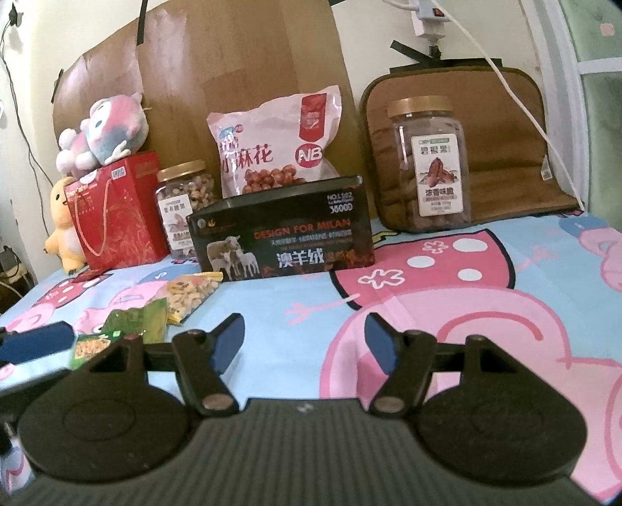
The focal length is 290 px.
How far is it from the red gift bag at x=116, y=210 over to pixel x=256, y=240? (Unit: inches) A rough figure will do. 13in
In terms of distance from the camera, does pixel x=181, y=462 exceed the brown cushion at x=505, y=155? no
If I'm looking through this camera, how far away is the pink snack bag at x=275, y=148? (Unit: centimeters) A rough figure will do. 43cm
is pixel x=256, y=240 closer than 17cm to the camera no
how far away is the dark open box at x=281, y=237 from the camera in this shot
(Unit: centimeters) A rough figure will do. 30cm
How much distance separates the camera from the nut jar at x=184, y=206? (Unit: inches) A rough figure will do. 17in
